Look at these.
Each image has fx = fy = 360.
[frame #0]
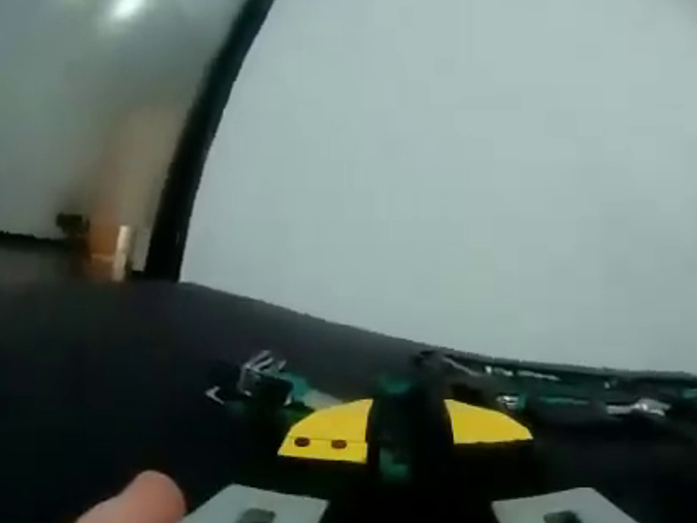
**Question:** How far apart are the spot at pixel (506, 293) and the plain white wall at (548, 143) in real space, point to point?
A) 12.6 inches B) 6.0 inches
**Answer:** A) 12.6 inches

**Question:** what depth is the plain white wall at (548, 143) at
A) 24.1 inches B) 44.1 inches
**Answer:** A) 24.1 inches

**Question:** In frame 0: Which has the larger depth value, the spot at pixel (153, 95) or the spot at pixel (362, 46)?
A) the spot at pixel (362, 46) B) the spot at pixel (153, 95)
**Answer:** A) the spot at pixel (362, 46)

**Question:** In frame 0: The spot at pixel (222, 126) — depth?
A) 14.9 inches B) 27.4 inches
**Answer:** B) 27.4 inches

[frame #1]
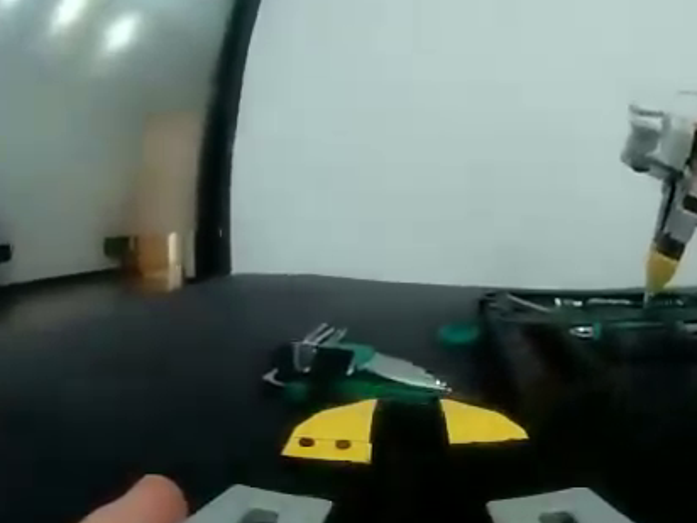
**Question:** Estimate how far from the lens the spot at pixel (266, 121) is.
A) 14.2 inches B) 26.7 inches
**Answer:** B) 26.7 inches

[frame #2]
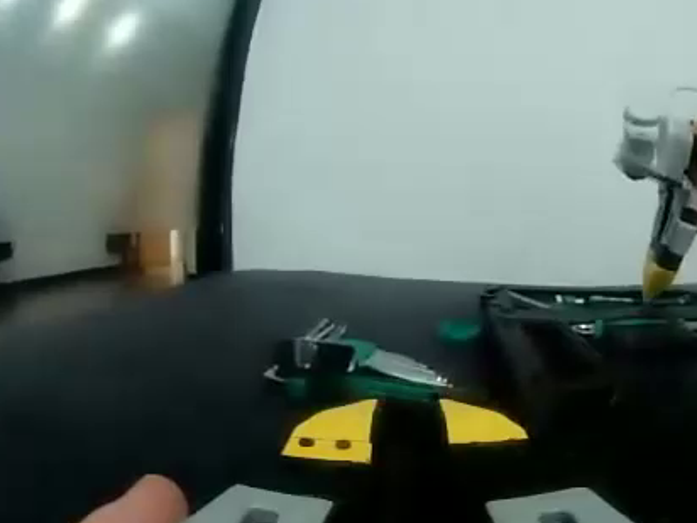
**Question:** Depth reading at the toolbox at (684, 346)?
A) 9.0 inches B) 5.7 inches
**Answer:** B) 5.7 inches

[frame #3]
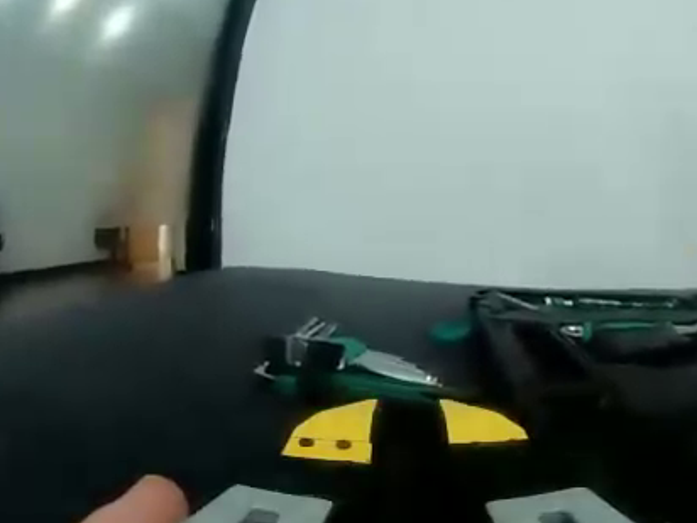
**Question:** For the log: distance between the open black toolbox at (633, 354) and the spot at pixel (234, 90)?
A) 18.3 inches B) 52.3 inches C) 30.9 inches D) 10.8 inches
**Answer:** C) 30.9 inches

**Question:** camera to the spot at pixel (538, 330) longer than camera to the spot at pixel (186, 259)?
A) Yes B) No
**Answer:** B) No

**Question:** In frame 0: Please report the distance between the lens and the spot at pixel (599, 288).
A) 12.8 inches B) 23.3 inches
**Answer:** B) 23.3 inches

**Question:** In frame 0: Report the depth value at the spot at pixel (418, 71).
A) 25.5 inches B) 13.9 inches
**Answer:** A) 25.5 inches

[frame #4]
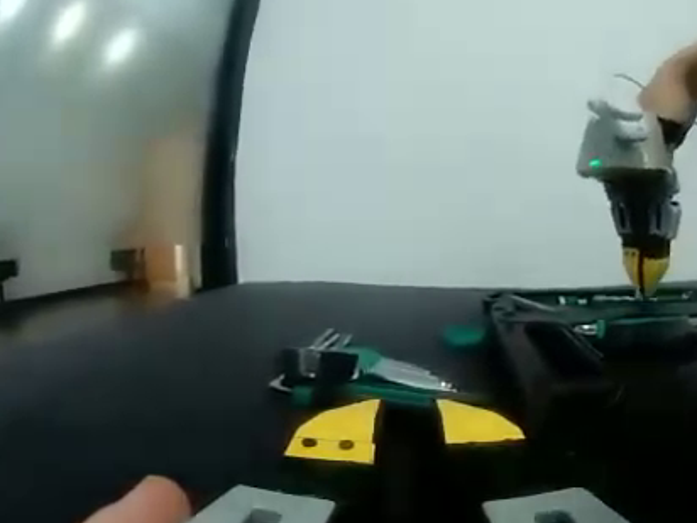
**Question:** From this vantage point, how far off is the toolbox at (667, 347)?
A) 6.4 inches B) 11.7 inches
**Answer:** A) 6.4 inches

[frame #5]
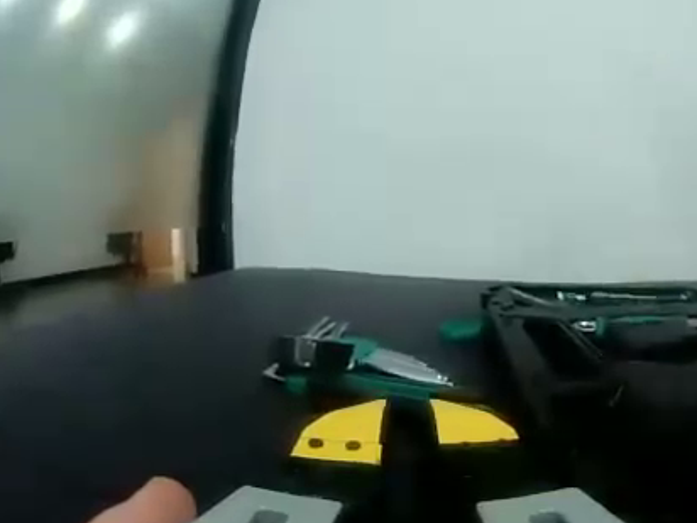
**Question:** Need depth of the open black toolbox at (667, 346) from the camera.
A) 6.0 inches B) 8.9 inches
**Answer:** A) 6.0 inches

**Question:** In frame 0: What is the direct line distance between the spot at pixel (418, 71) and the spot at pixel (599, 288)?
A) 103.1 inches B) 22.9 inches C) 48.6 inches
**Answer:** B) 22.9 inches

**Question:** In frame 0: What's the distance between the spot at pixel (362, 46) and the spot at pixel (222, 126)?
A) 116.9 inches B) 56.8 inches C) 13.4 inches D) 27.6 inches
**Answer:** C) 13.4 inches

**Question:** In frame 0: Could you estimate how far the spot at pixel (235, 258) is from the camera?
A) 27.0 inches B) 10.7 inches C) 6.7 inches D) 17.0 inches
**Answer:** A) 27.0 inches

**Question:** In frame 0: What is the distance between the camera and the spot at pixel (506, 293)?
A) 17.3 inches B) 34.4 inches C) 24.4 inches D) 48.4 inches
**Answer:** C) 24.4 inches

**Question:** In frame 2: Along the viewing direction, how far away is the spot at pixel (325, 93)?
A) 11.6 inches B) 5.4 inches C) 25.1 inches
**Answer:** C) 25.1 inches

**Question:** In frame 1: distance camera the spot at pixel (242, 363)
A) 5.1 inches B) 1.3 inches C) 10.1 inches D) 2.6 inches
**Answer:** C) 10.1 inches

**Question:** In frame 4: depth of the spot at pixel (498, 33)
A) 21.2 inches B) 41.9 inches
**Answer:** A) 21.2 inches

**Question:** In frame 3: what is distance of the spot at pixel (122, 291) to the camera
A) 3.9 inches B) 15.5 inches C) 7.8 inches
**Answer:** B) 15.5 inches

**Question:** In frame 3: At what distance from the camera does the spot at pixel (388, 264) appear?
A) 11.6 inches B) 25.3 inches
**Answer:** B) 25.3 inches

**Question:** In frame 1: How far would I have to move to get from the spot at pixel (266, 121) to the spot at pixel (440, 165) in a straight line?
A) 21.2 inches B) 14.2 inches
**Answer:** B) 14.2 inches

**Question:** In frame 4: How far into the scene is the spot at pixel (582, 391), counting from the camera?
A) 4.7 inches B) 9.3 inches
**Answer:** A) 4.7 inches

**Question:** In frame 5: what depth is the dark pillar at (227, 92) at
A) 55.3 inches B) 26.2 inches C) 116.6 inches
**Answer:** B) 26.2 inches

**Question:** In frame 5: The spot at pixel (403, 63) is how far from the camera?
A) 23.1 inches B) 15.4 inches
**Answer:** A) 23.1 inches

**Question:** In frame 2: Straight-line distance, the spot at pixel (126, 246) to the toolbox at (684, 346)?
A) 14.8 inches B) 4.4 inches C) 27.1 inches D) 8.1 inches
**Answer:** C) 27.1 inches

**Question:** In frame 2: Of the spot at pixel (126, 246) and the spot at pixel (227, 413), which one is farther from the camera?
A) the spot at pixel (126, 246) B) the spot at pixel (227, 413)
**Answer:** A) the spot at pixel (126, 246)

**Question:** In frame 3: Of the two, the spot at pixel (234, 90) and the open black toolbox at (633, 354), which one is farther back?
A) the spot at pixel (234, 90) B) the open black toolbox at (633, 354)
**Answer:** A) the spot at pixel (234, 90)

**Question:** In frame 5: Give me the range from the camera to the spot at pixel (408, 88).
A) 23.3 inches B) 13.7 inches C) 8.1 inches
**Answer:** A) 23.3 inches

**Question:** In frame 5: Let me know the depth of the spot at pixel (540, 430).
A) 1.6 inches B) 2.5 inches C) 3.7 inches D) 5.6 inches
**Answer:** C) 3.7 inches

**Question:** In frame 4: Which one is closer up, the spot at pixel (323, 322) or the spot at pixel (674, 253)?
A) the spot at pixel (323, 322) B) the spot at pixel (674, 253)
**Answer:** A) the spot at pixel (323, 322)

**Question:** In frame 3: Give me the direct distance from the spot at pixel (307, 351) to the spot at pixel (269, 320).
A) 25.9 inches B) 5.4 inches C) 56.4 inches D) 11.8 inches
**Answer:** B) 5.4 inches

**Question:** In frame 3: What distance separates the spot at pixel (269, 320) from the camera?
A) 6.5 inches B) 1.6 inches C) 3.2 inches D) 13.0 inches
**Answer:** D) 13.0 inches

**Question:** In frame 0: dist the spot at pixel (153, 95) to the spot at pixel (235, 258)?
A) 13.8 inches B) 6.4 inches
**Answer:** A) 13.8 inches

